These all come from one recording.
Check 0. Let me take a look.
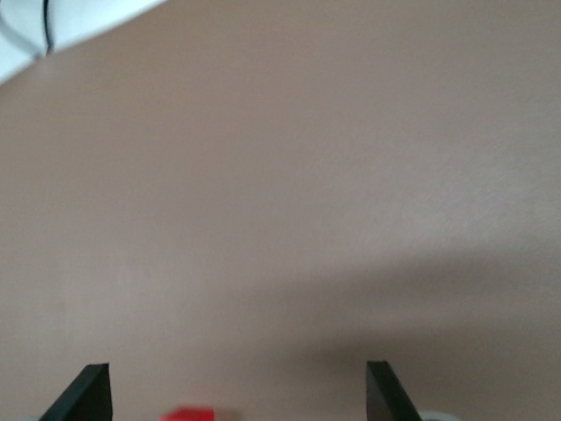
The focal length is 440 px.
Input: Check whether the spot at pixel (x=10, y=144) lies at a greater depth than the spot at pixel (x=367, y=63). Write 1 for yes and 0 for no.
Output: 1
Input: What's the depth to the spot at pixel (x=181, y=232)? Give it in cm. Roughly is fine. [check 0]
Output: around 40 centimeters
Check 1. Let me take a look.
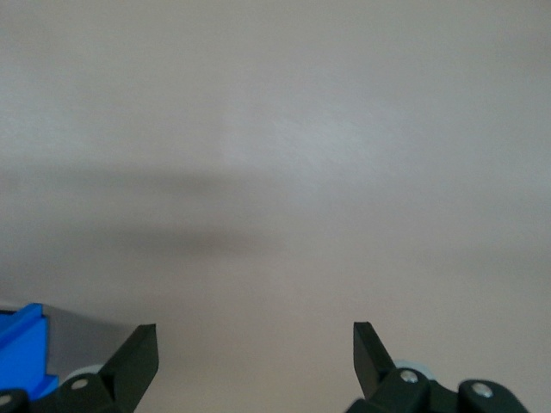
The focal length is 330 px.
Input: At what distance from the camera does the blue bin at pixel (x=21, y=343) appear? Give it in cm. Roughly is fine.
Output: around 44 centimeters
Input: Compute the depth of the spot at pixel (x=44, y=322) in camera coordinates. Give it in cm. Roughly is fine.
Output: around 49 centimeters
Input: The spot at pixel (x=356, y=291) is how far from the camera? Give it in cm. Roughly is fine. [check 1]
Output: around 52 centimeters
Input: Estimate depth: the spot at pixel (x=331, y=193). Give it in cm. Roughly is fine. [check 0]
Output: around 36 centimeters
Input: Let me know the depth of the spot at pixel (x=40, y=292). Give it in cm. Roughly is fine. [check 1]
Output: around 49 centimeters
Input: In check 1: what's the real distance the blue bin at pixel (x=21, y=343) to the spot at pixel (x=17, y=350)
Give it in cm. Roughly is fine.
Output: around 1 centimeter
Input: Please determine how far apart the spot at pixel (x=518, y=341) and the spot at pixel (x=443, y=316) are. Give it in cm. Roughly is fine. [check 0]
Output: around 5 centimeters
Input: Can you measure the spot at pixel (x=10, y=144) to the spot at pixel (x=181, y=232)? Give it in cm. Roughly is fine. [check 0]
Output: around 26 centimeters
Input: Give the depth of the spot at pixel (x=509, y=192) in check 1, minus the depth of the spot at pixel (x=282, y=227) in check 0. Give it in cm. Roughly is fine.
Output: 14 centimeters
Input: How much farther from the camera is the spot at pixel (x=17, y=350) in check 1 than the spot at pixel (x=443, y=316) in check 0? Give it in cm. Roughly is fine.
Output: 11 centimeters
